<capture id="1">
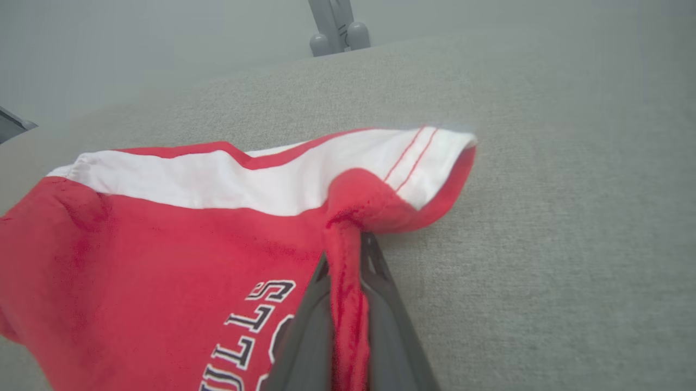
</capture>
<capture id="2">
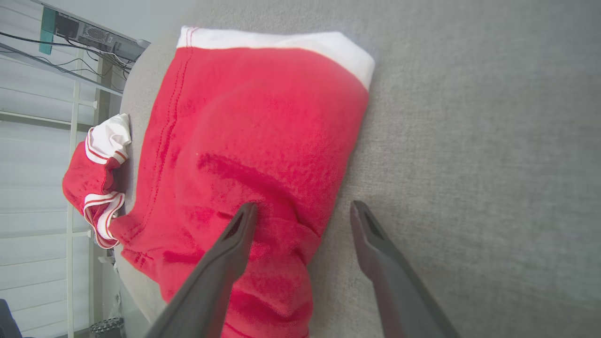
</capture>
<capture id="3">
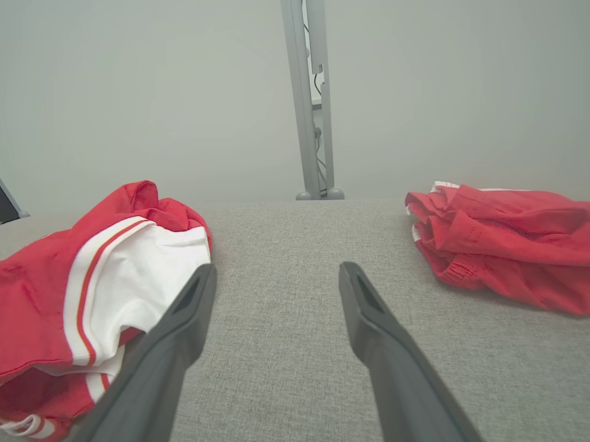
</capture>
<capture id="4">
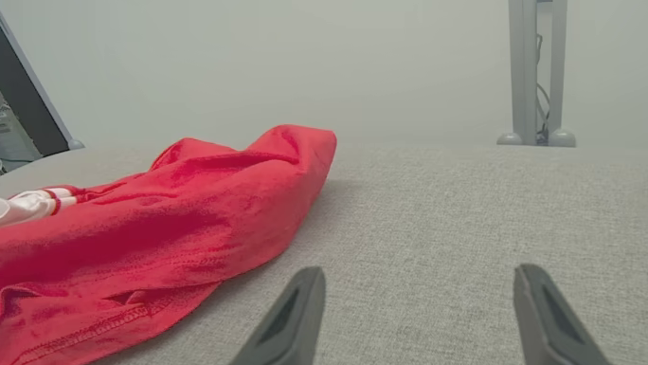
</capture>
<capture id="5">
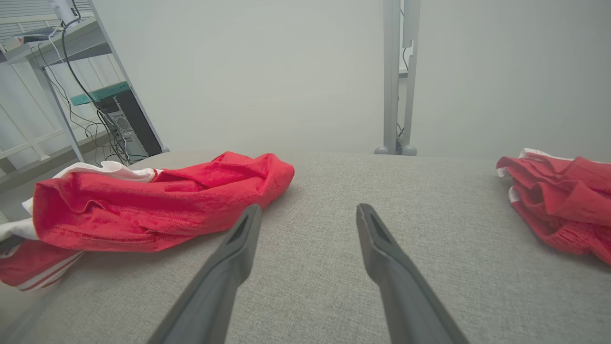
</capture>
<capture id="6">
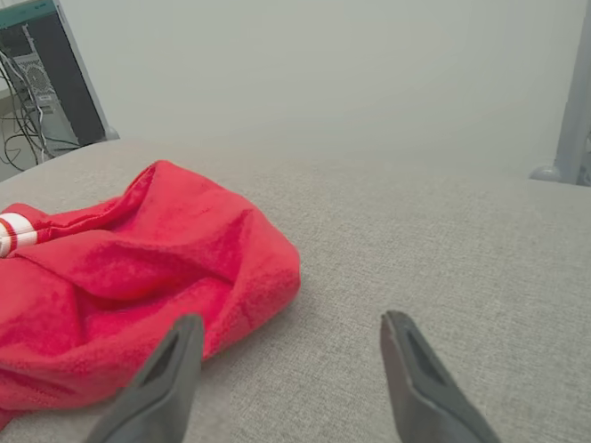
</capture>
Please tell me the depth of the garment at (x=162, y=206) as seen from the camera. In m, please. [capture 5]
0.239 metres
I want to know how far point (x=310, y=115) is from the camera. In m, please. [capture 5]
0.722 metres
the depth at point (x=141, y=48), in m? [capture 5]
0.817 metres
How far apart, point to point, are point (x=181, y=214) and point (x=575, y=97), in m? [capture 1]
0.256 metres
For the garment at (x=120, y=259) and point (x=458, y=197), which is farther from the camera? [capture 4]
point (x=458, y=197)
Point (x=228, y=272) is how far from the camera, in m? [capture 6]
0.213 metres
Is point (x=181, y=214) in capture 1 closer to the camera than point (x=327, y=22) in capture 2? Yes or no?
no
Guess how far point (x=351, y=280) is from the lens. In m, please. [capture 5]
0.191 metres
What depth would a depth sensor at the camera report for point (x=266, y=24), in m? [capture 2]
0.158 metres
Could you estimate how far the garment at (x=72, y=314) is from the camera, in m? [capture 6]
0.205 metres
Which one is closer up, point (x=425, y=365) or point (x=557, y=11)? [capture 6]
point (x=425, y=365)
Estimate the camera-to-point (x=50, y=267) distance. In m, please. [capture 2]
1.487 metres
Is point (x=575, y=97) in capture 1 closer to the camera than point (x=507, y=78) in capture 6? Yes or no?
yes
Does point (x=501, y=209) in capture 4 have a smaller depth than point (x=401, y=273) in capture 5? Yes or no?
no
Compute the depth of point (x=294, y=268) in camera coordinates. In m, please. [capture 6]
0.206 metres
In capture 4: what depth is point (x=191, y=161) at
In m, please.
0.317 metres
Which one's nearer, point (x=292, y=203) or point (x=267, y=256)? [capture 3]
point (x=267, y=256)
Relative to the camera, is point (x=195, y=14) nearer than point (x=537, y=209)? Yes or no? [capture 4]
no
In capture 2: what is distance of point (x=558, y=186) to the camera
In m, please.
0.065 metres
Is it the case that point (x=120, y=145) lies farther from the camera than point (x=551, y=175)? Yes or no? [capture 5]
yes
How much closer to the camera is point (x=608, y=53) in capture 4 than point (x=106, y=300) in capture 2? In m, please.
1.077 metres
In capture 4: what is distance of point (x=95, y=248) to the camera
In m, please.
0.258 metres
